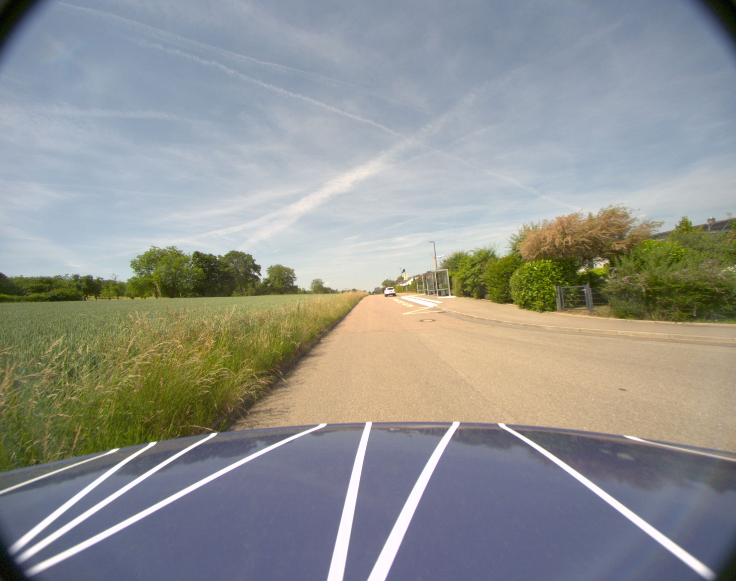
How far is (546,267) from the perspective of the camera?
11.4 meters

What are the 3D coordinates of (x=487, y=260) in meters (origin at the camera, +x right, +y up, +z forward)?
(7.79, 2.22, 17.13)

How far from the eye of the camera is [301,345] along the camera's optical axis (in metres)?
6.36

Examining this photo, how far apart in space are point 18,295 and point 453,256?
88.0m

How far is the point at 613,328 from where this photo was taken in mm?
8587

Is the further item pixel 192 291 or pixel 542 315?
pixel 192 291

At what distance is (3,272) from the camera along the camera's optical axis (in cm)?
5505

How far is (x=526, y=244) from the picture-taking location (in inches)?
500

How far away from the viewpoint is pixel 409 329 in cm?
1057

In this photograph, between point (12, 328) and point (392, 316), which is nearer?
point (12, 328)

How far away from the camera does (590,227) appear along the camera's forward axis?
399 inches

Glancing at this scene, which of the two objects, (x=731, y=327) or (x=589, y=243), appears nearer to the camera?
(x=731, y=327)

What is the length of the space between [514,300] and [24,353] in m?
16.2

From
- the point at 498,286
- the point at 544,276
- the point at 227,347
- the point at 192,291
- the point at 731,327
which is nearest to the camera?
the point at 227,347

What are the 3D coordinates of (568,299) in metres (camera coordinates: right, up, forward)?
(8.72, -0.25, 11.31)

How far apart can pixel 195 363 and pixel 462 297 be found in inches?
846

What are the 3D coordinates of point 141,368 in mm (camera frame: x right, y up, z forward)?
(-2522, -826, 2856)

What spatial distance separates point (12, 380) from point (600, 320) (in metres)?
14.2

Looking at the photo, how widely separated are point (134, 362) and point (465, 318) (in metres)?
12.1

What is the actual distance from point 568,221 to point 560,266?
2.00 m

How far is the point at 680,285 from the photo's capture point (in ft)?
26.6

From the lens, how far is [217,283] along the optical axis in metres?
68.9

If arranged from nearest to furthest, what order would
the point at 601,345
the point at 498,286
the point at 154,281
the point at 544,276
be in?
the point at 601,345 < the point at 544,276 < the point at 498,286 < the point at 154,281
